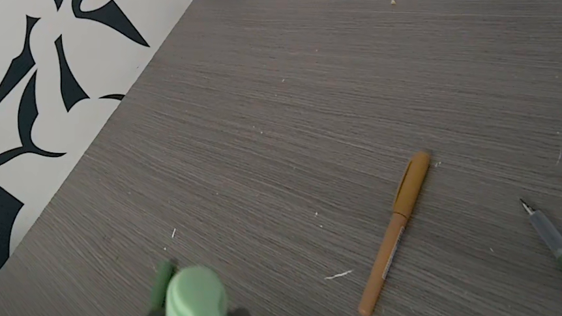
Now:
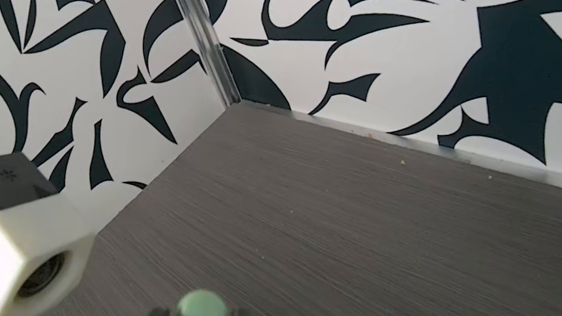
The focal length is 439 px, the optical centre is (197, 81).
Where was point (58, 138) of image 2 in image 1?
[17, 64]
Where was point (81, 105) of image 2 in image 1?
[35, 22]
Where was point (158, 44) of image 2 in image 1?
out of view
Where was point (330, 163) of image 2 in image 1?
[316, 22]
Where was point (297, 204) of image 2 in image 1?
[288, 72]
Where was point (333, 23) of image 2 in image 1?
out of view
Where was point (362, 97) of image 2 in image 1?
out of view
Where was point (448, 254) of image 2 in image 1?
[456, 80]
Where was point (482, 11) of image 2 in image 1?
out of view
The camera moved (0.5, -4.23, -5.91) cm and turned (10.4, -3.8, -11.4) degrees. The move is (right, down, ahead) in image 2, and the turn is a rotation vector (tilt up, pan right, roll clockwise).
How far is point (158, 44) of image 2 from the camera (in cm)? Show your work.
Match in image 1: out of view, so can't triangulate
Depth ~ 82.6 cm
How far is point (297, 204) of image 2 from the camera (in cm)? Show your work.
Match in image 1: (288, 72)
Lens distortion: small, but non-square pixels can throw off triangulation
Depth ~ 58.7 cm
